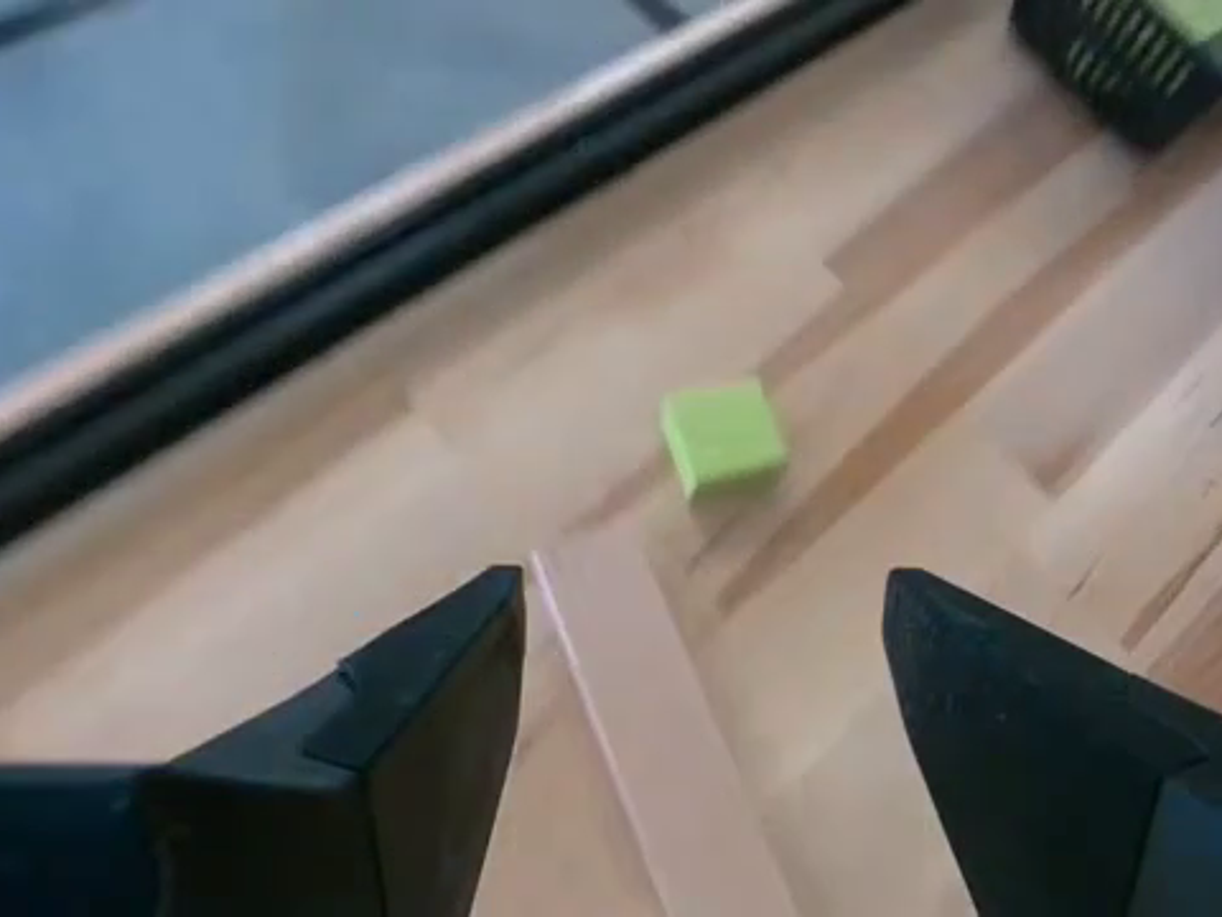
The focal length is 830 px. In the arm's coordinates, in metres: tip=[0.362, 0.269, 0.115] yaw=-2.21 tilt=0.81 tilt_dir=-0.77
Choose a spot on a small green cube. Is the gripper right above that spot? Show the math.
Small green cube: pixel (721, 436)
Spot straight below the gripper: (625, 738)
Error right in the picture ≈ 0.028 m
Error up in the picture ≈ 0.087 m
Picture right, in the arm's axes = (cos(yaw), sin(yaw)) = (cos(-2.21), sin(-2.21)) = (-0.597, -0.803)
Picture up, in the arm's axes = (-sin(yaw), cos(yaw)) = (0.803, -0.597)
Move = error right · picture right + error up · picture up = 0.028 · (-0.597, -0.803) + 0.087 · (0.803, -0.597) = (0.053, -0.074) m
Goal = tip + move = (0.362, 0.269) + (0.053, -0.074) = (0.415, 0.195) m
Length of the move = √(0.053² + (-0.074)²) = 0.091 m
Lined up (within 0.02 m)? 0.091 ≥ 0.02, so no
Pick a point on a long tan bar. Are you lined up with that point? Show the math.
Long tan bar: pixel (653, 727)
Spot straight below the gripper: (625, 738)
Error right in the picture ≈ 0.008 m
Error up in the picture ≈ 0.003 m
Picture right, in the arm's axes = (cos(yaw), sin(yaw)) = (cos(-2.21), sin(-2.21)) = (-0.597, -0.803)
Picture up, in the arm's axes = (-sin(yaw), cos(yaw)) = (0.803, -0.597)
Move = error right · picture right + error up · picture up = 0.008 · (-0.597, -0.803) + 0.003 · (0.803, -0.597) = (-0.002, -0.008) m
Goal = tip + move = (0.362, 0.269) + (-0.002, -0.008) = (0.360, 0.261) m
Length of the move = √((-0.002)² + (-0.008)²) = 0.008 m
Lined up (within 0.02 m)? 0.008 < 0.02, so yes
